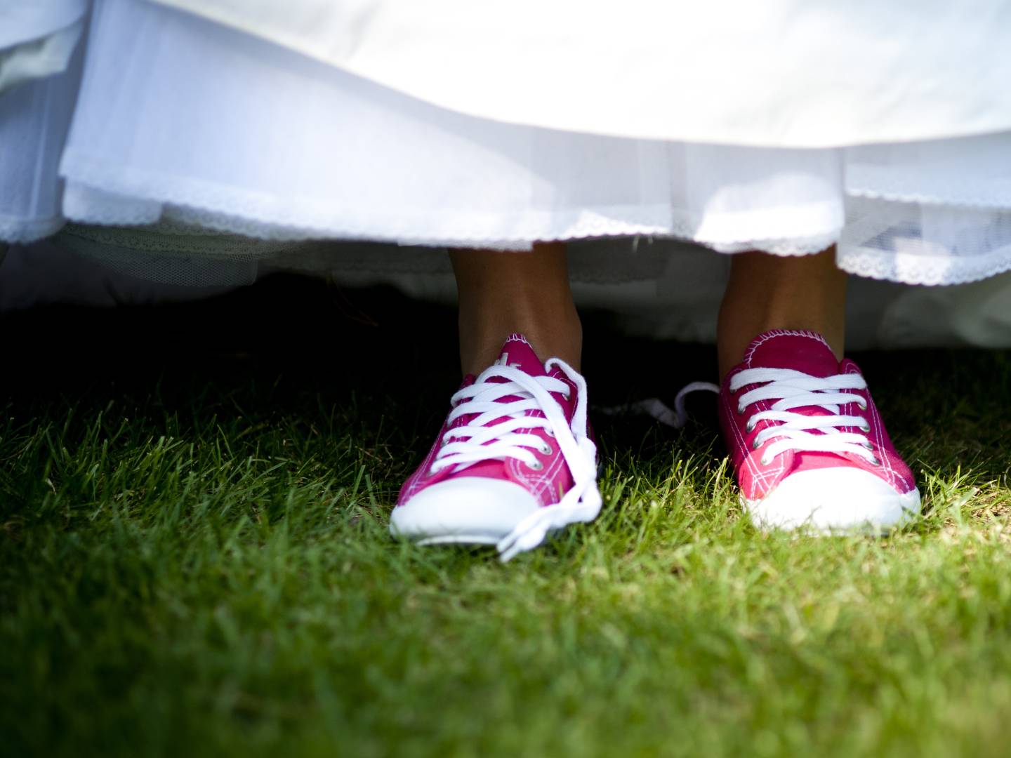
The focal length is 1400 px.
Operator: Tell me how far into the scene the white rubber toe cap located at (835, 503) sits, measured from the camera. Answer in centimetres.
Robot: 73.7 cm
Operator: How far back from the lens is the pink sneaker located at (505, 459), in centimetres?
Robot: 73.1 cm
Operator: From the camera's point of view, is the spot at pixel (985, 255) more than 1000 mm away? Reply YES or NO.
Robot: NO
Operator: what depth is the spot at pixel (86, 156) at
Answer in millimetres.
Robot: 669 mm
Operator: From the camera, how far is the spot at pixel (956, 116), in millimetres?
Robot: 685 mm
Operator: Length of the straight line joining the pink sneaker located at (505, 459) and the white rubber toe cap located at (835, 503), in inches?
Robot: 6.9 in
